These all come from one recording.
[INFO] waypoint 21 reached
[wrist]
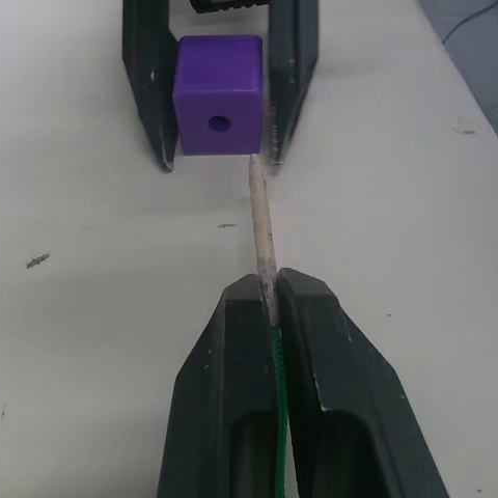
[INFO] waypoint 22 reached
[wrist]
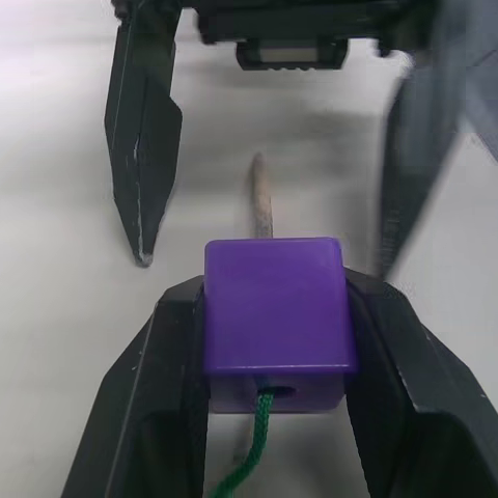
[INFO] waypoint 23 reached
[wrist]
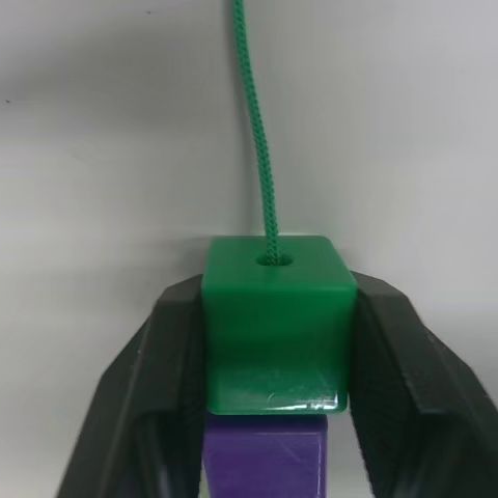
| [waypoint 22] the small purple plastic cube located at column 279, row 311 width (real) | 0.027 meters. |
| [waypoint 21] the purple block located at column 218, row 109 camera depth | 0.128 meters. |
